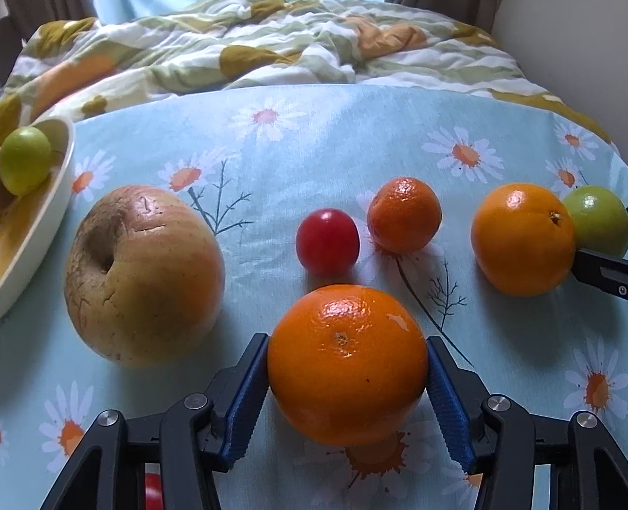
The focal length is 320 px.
<question>Depth check: which is nearer the camera, the brownish apple at (143, 275) or the daisy-print tablecloth at (351, 141)?</question>
<answer>brownish apple</answer>
<question>What's the distance from my viewpoint to the red tomato at (328, 241) in m? Number only.</question>
<answer>0.133</answer>
<question>Depth to the tangerine at (405, 216), please. (Unit: m) Number only.</question>
<answer>0.136</answer>
<question>Estimate the camera's range to pixel (392, 378). (Unit: m) Number only.</question>
<answer>0.087</answer>
<question>quick check: pixel (241, 109) or pixel (100, 108) closer to cam?</question>
<answer>pixel (241, 109)</answer>
<question>Give me the range from the camera to pixel (120, 229). (Unit: m) Number only.</question>
<answer>0.093</answer>
<question>Measure how far the brownish apple at (143, 275) and the red tomato at (328, 241) are from each other. (Unit: m) Number only.</question>
<answer>0.075</answer>
